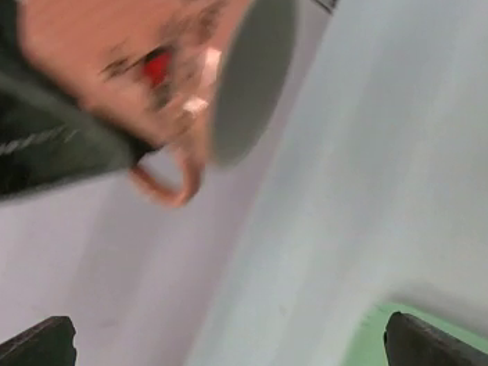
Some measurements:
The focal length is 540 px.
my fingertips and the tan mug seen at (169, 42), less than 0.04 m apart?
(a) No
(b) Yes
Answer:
a
